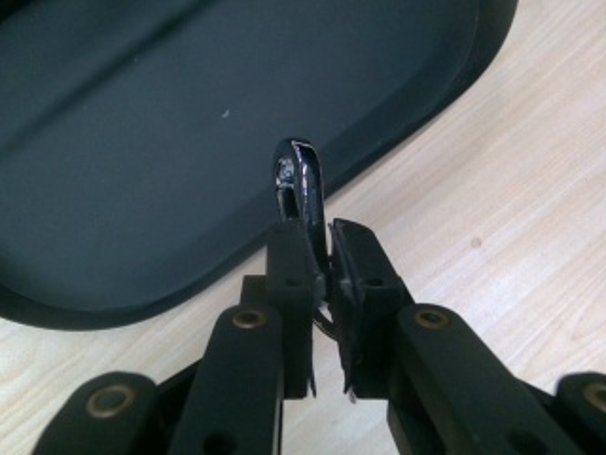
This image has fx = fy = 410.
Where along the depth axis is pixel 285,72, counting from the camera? Looks like 20.0 centimeters.
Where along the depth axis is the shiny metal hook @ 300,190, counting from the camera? Looks like 10.9 centimeters.
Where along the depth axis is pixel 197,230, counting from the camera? Looks like 19.4 centimeters.
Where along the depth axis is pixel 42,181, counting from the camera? Looks like 17.8 centimeters.
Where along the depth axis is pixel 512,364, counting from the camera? Looks like 23.5 centimeters.
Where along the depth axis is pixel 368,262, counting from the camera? Looks like 8.8 centimeters.
